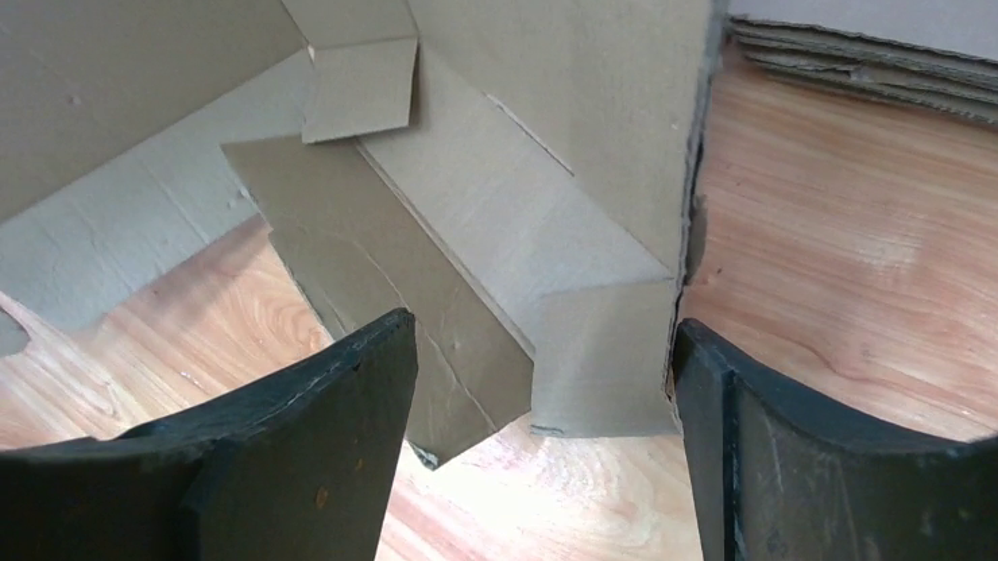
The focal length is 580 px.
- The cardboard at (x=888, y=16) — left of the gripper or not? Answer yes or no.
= no
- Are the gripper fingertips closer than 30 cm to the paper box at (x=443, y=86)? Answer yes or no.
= yes
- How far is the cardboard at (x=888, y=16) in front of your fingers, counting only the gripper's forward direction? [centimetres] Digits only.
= 10.1
